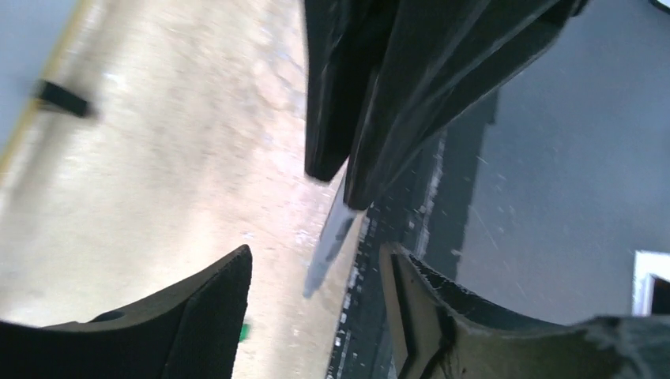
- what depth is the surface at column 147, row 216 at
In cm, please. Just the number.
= 25.3
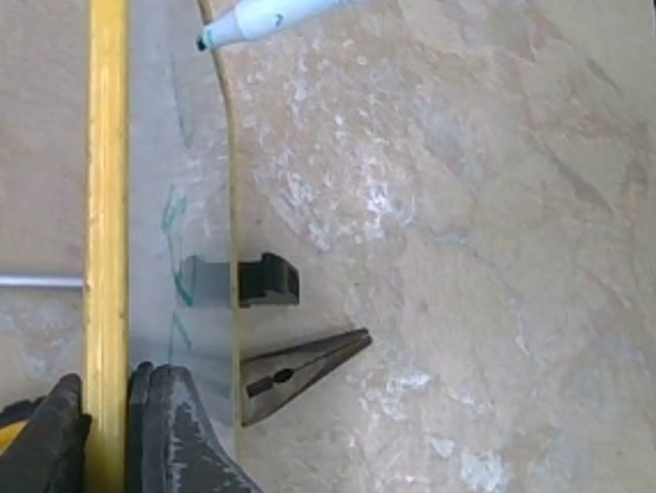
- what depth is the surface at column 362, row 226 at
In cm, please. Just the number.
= 37.7
